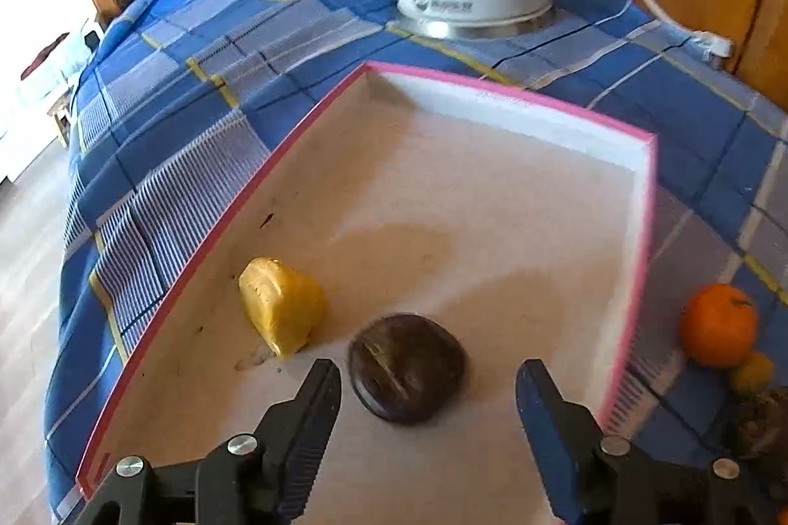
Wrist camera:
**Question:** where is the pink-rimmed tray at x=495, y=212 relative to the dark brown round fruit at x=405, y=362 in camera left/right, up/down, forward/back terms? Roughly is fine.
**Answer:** 43 millimetres right / 62 millimetres up / 62 millimetres forward

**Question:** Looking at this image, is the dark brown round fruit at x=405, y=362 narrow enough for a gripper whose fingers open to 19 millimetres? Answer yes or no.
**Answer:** no

